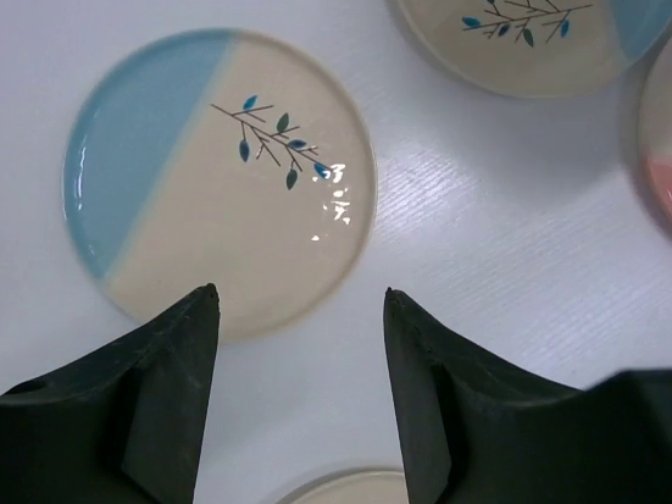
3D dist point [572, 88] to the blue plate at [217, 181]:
25.2 cm.
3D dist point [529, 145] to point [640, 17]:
11.8 cm.
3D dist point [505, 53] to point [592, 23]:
6.5 cm.
